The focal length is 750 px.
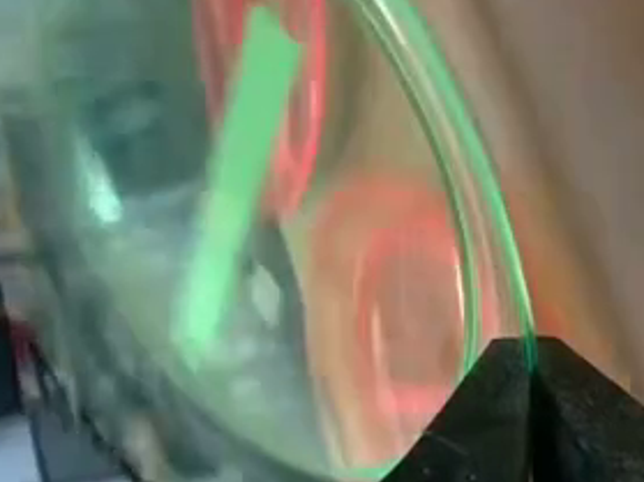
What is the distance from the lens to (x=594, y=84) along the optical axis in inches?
14.32

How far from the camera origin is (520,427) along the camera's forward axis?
2.84 inches

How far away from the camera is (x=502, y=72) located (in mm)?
436

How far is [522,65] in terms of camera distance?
1.368 feet

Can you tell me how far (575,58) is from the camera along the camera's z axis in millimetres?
373

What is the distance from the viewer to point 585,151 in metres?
0.382

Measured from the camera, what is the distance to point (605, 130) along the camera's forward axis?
363mm

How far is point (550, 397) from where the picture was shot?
0.265ft
